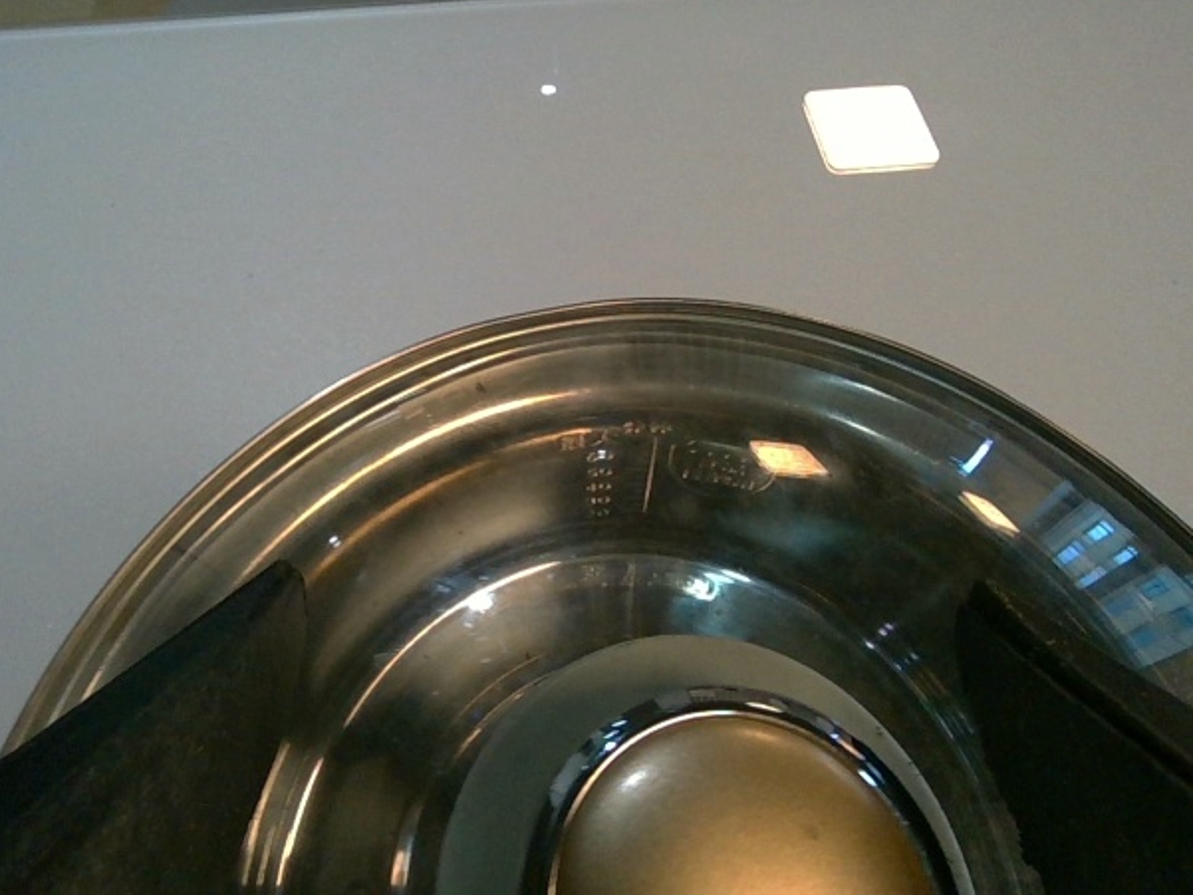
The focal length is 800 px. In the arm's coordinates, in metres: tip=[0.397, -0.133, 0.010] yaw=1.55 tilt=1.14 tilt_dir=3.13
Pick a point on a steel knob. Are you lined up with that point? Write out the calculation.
Steel knob: at (737, 816)
Spot straight below the gripper: (610, 675)
Gap right in the image ≈ 0.010 m
Gap up in the image ≈ -0.027 m
Image right, in the arm's axes = (cos(yaw), sin(yaw)) = (cos(1.55), sin(1.55)) = (0.021, 1.000)
Image up, in the arm's axes = (-sin(yaw), cos(yaw)) = (-1.000, 0.021)
Move = gap right * image right + gap up * image up = 0.010 * (0.021, 1.000) + (-0.027) * (-1.000, 0.021) = (0.027, 0.009) m
New position = tip + move = (0.397, -0.133) + (0.027, 0.009) = (0.424, -0.124) m
Distance to move = sqrt(0.027^2 + 0.009^2) = 0.028 m
Lined up (within 0.02 m)? 0.028 >= 0.02, so no
